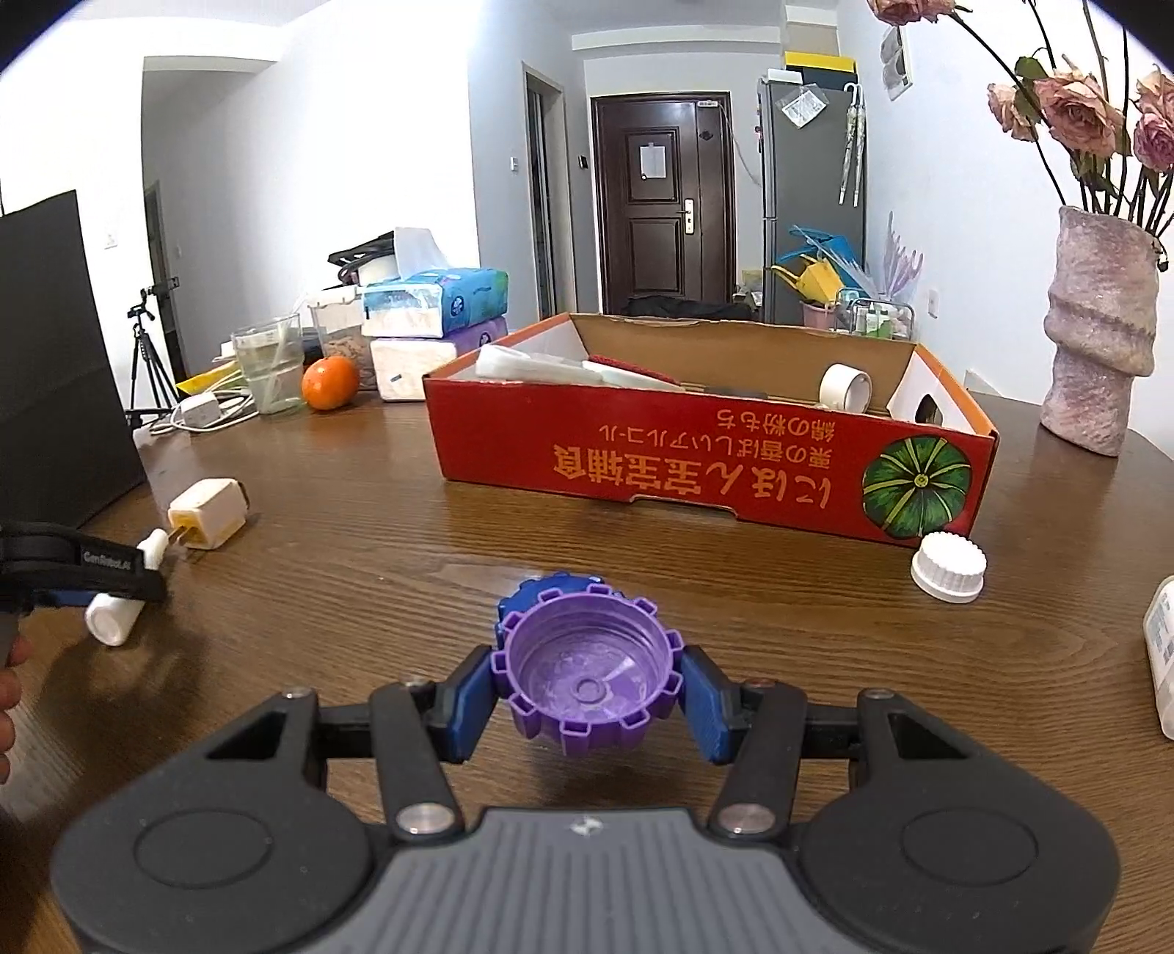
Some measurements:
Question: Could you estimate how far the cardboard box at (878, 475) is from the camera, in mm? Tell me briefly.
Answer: From the viewpoint of this photo, the cardboard box at (878, 475) is 245 mm away.

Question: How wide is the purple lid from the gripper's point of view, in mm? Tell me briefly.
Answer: Side to side, the width of the purple lid is about 46 mm.

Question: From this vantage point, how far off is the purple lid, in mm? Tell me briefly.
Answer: Seen from the camera, the purple lid lies at a depth of 145 mm.

